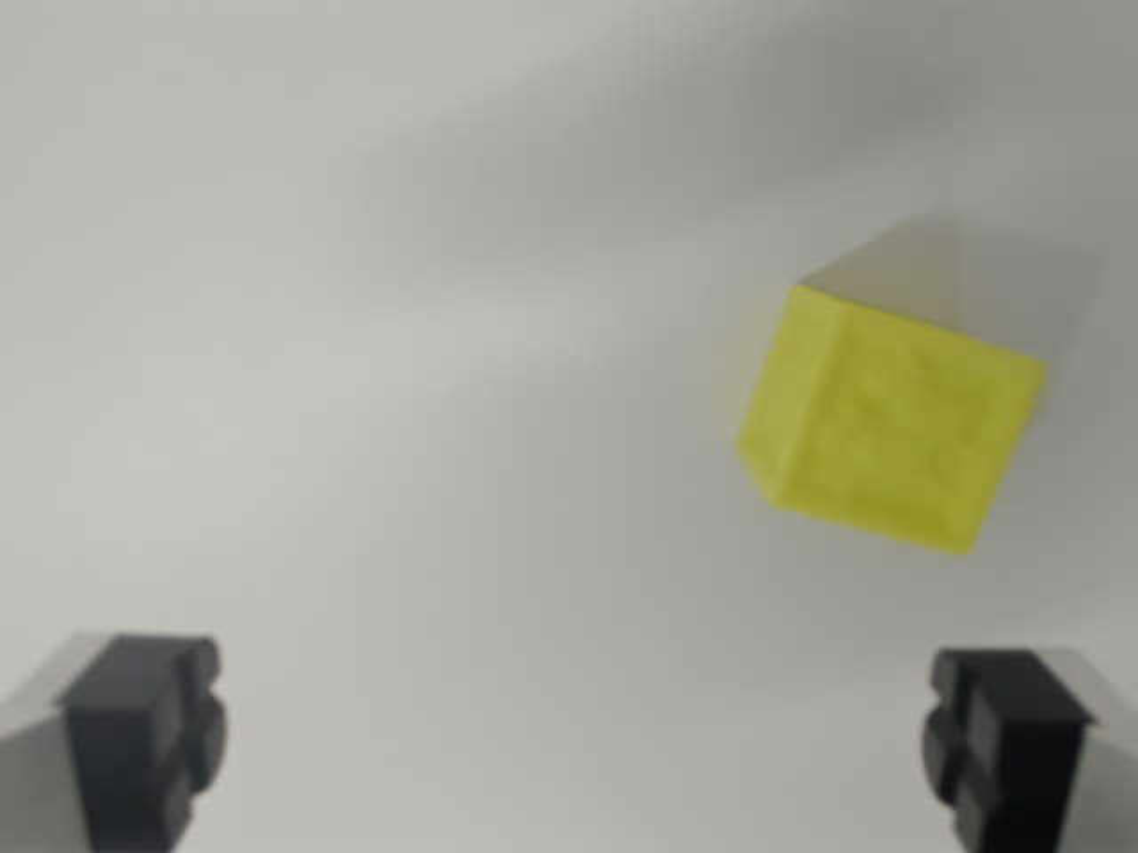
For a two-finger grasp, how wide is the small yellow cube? 70 mm.
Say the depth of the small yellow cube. 228 mm.
